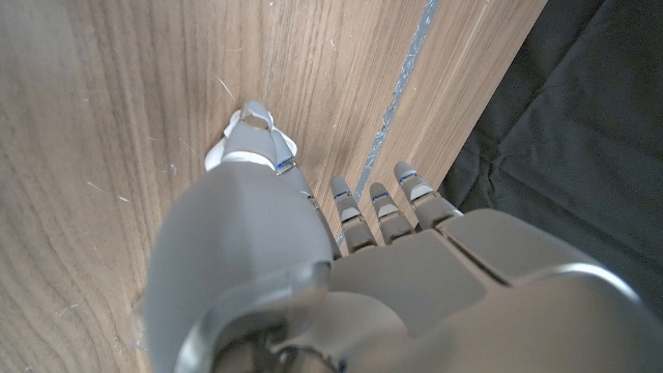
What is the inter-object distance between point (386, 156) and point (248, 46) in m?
0.214

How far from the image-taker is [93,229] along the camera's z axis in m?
0.149

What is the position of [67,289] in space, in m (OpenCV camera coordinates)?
(-0.179, 0.062, 0.160)

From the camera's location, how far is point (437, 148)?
38.5cm

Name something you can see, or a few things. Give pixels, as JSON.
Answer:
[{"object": "white case", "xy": [221, 155]}]

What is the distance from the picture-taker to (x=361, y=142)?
0.260m

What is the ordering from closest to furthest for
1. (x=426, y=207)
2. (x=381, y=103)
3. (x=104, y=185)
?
(x=426, y=207) → (x=104, y=185) → (x=381, y=103)

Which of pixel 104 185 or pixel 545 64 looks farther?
pixel 545 64

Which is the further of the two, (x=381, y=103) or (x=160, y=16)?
(x=381, y=103)

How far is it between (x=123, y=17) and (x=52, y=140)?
68mm

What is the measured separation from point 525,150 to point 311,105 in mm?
382

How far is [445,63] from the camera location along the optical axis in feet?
0.902

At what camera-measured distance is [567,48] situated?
0.332 m

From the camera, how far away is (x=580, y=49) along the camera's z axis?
322 millimetres

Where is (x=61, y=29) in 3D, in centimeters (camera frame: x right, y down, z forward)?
(-11.5, -6.5, 10.0)

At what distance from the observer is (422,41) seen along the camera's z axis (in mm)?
233

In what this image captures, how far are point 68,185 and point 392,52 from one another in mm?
253

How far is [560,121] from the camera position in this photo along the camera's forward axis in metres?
0.342
